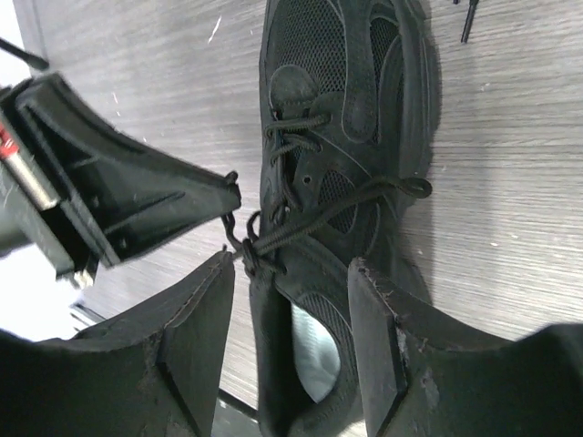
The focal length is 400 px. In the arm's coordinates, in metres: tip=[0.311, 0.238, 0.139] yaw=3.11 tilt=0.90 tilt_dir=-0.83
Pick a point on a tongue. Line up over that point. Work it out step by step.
Tongue: pixel (293, 93)
Where the gripper would land: (365, 231)
Error right in the image: about -0.045 m
Error up in the image: about 0.064 m
Image right, in the arm's axes = (cos(yaw), sin(yaw)) = (cos(3.11), sin(3.11)) = (-1.000, 0.032)
Image up, in the arm's axes = (-sin(yaw), cos(yaw)) = (-0.032, -1.000)
Move = error right * image right + error up * image up = -0.045 * (-1.000, 0.032) + 0.064 * (-0.032, -1.000) = (0.043, -0.065) m
Target = tip + move = (0.311, 0.238) + (0.043, -0.065) = (0.354, 0.173) m
Distance to move = sqrt(0.043^2 + (-0.065)^2) = 0.078 m
Already lined up (within 0.02 m)? 0.078 >= 0.02, so no
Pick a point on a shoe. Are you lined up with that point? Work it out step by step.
Shoe: pixel (350, 105)
Where the gripper would land: (365, 231)
Error right in the image: about -0.014 m
Error up in the image: about 0.059 m
Image right, in the arm's axes = (cos(yaw), sin(yaw)) = (cos(3.11), sin(3.11)) = (-1.000, 0.032)
Image up, in the arm's axes = (-sin(yaw), cos(yaw)) = (-0.032, -1.000)
Move = error right * image right + error up * image up = -0.014 * (-1.000, 0.032) + 0.059 * (-0.032, -1.000) = (0.012, -0.059) m
Target = tip + move = (0.311, 0.238) + (0.012, -0.059) = (0.323, 0.179) m
Distance to move = sqrt(0.012^2 + (-0.059)^2) = 0.060 m
Lined up (within 0.02 m)? 0.060 >= 0.02, so no
